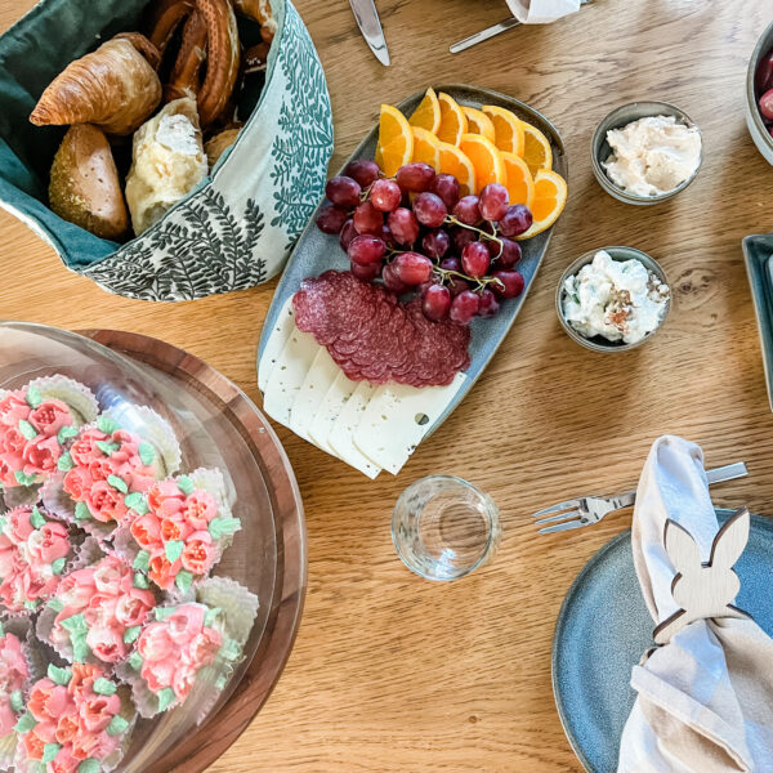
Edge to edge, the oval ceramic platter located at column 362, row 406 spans 193 mm.
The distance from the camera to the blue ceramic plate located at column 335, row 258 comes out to 1056 mm.
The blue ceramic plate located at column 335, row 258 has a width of 214 mm.
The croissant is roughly 67 mm across.
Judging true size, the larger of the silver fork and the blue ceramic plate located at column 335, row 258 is the blue ceramic plate.
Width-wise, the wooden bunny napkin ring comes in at 78 mm.
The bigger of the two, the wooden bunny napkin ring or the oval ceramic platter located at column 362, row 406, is the oval ceramic platter.
